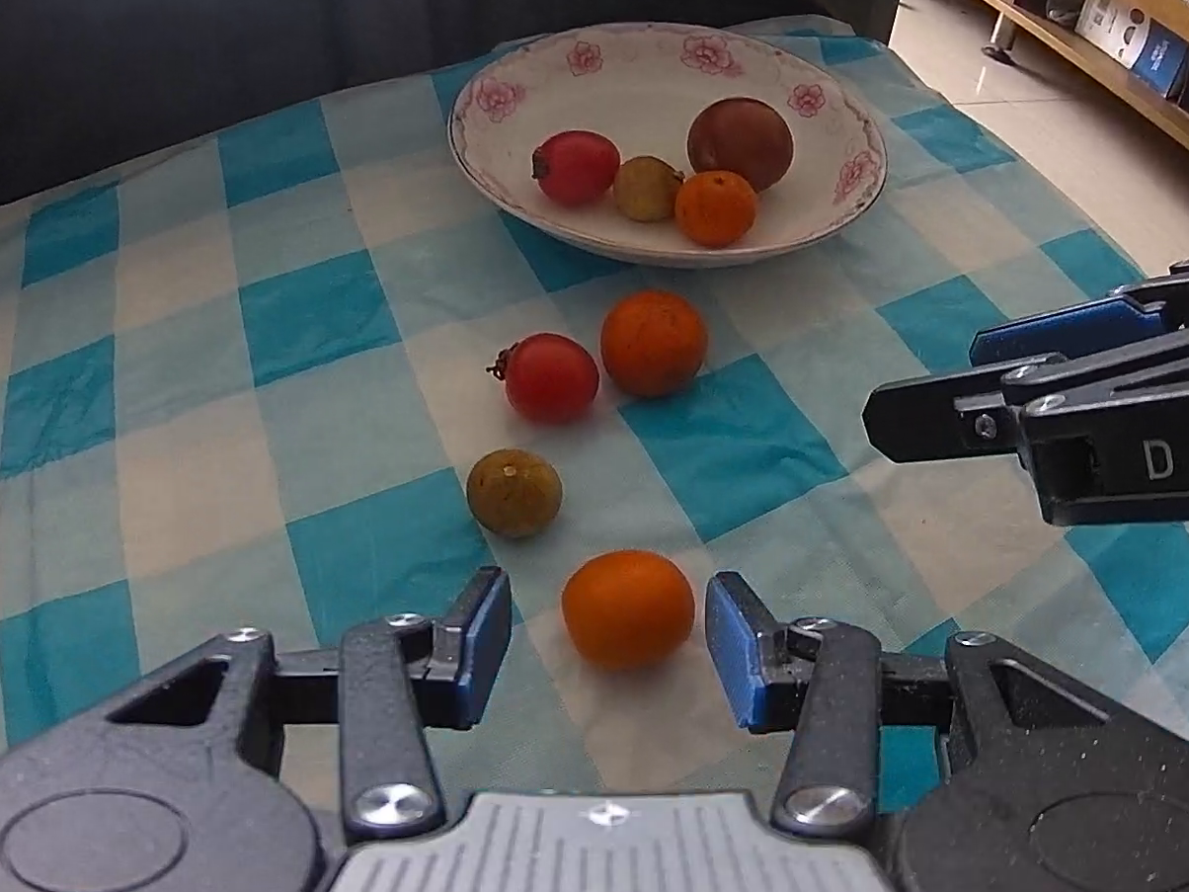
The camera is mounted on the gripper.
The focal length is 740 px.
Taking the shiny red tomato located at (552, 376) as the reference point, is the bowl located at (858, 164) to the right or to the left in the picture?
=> right
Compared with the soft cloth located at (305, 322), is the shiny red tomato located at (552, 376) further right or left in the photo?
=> right
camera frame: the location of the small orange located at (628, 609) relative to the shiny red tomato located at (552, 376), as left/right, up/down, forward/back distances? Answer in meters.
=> right: 0.022 metres / down: 0.058 metres / back: 0.051 metres
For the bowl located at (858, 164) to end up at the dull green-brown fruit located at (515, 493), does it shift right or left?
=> left
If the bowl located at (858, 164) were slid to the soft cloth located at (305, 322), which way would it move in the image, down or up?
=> down
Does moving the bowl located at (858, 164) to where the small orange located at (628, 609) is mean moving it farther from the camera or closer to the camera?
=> closer
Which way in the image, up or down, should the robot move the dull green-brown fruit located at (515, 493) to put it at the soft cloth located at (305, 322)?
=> up
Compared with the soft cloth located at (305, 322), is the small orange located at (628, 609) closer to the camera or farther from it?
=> closer
